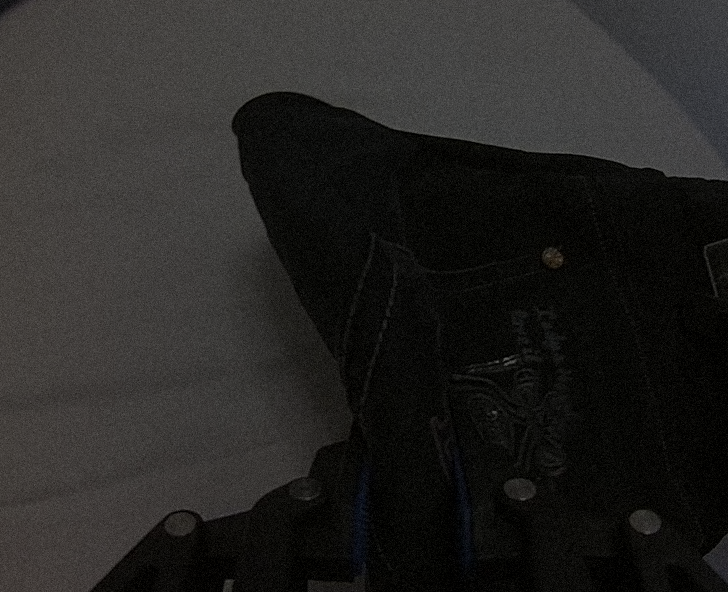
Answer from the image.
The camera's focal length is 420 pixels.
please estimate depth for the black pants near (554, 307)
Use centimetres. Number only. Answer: 16.3
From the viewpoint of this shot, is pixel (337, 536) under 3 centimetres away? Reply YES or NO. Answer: NO.
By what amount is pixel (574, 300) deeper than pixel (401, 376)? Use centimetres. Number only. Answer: 7.1
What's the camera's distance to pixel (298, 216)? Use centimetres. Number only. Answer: 11.7
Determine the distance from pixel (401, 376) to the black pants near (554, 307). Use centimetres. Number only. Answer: 10.0
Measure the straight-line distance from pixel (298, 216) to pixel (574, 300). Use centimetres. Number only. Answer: 12.2
